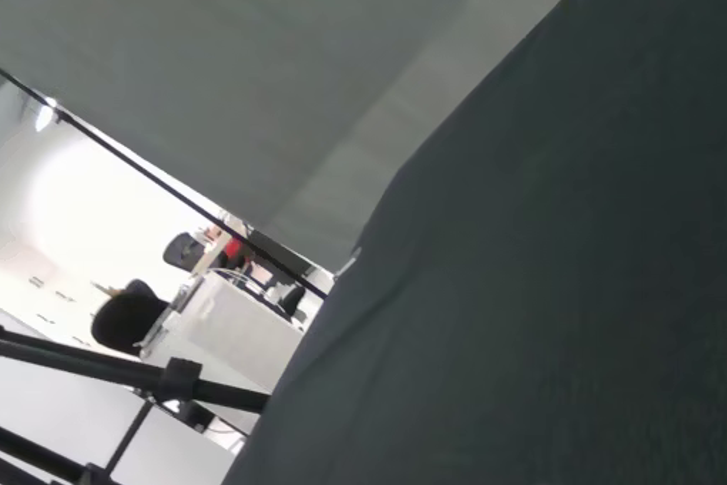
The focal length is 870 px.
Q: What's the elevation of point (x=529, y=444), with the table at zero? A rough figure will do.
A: ~0 inches
